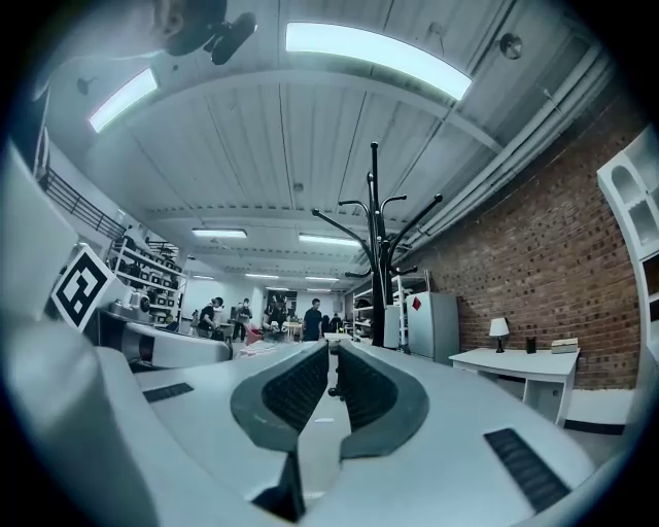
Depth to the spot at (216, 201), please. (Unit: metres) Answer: 2.26 m.
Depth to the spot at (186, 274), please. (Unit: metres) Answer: 3.63 m.
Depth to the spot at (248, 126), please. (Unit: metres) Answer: 1.18 m.
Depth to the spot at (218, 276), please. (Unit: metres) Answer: 4.30 m.
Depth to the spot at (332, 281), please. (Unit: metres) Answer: 4.50 m.
